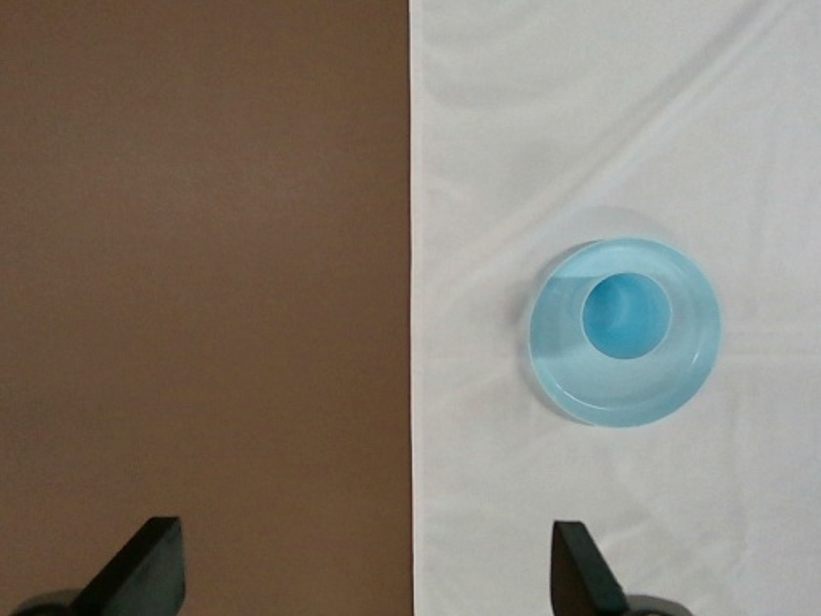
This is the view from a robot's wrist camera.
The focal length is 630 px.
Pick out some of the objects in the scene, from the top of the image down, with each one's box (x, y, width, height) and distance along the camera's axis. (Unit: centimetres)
- blue saucer: [528, 238, 193, 189], 58.9 cm
- blue plastic cup: [579, 273, 93, 86], 59.0 cm

